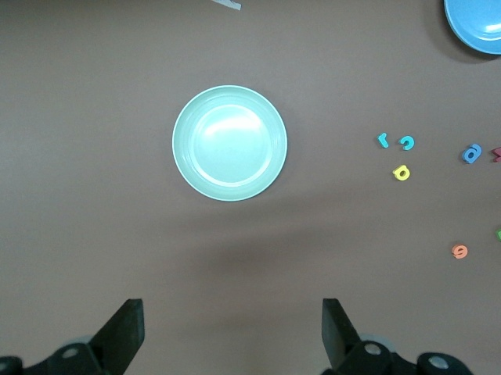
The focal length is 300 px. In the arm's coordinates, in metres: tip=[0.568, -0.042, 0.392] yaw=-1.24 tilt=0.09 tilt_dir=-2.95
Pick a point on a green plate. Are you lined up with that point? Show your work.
Green plate: at (228, 136)
Spot straight below the gripper: (249, 188)
Error right in the picture ≈ -0.034 m
Error up in the picture ≈ 0.093 m
Picture right, in the arm's axes = (cos(yaw), sin(yaw)) = (cos(-1.24), sin(-1.24)) = (0.325, -0.946)
Picture up, in the arm's axes = (-sin(yaw), cos(yaw)) = (0.946, 0.325)
Move = error right × picture right + error up × picture up = -0.034 × (0.325, -0.946) + 0.093 × (0.946, 0.325) = (0.077, 0.062) m
New position = tip + move = (0.568, -0.042) + (0.077, 0.062) = (0.645, 0.020) m
Length of the move = √(0.077² + 0.062²) = 0.099 m
Lined up (within 0.02 m)? 0.099 ≥ 0.02, so no
